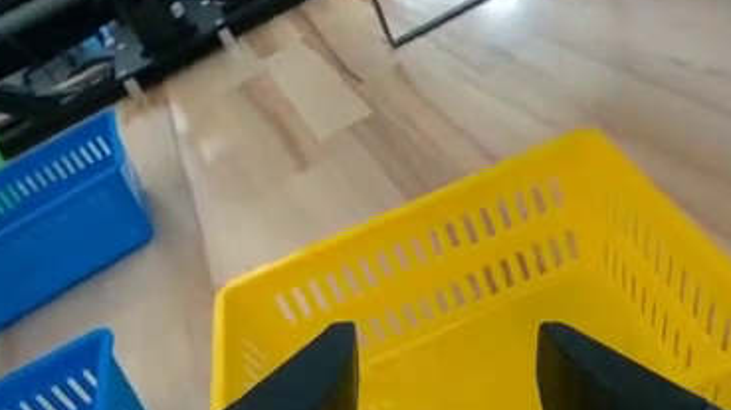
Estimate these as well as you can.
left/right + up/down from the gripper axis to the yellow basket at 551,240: Shift 4.9 centimetres to the right and 3.5 centimetres down.
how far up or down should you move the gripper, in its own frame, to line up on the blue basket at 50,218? The TCP, moving up or down in the gripper's frame to center on the blue basket at 50,218, needs to go 6.6 centimetres down.
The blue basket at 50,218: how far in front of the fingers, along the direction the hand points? Roughly 25.6 centimetres ahead of the tips.
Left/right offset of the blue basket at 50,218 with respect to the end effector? About 21.3 centimetres to the left.
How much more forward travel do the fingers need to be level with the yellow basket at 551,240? Around 14.0 centimetres forward.
